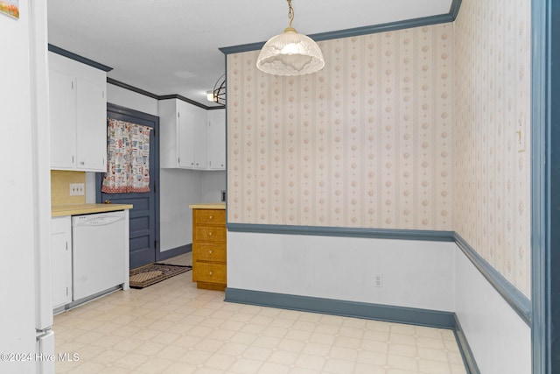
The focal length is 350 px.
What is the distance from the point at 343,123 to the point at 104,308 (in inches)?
114

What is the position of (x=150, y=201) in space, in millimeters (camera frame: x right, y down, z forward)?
(-1979, 227, 5273)

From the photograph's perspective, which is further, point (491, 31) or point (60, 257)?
point (60, 257)

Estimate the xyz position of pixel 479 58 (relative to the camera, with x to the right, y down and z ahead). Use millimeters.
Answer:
(1113, -719, 1937)

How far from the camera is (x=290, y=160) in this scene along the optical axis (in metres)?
3.39

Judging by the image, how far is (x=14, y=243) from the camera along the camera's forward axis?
830 millimetres

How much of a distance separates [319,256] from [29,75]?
2.78 meters

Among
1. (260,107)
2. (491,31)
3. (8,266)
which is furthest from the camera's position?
(260,107)

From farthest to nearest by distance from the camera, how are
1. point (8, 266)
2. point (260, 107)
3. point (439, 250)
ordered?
point (260, 107) → point (439, 250) → point (8, 266)

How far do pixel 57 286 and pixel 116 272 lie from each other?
0.75 m

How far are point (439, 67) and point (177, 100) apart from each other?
3817 mm

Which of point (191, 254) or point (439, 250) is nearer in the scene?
point (439, 250)

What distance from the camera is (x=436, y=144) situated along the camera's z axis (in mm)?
2938

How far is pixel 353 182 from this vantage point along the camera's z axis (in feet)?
10.4

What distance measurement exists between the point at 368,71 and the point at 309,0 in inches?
33.3

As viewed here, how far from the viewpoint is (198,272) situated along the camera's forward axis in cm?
396

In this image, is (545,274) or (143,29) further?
(143,29)

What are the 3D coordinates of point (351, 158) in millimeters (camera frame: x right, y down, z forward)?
(653, -264, 3170)

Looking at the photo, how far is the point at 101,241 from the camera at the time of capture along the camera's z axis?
3635 millimetres

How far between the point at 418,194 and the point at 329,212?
0.80 m

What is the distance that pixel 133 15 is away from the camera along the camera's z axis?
285 cm

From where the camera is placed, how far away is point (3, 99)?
2.64 feet

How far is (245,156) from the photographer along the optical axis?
3564 millimetres
